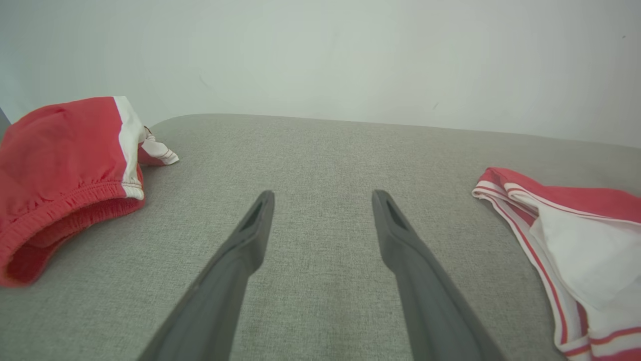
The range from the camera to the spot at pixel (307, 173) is 29 cm.
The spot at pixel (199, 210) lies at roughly 24 cm from the camera.
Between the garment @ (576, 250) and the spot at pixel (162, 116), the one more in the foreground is the garment @ (576, 250).
